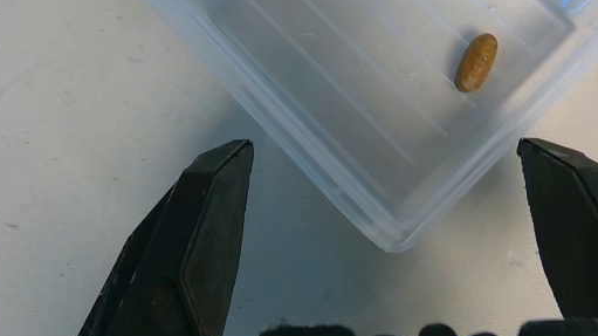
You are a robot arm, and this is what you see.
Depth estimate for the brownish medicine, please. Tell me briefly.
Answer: 14.4 cm, roughly.
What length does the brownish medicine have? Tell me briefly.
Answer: It's 2.0 cm long.
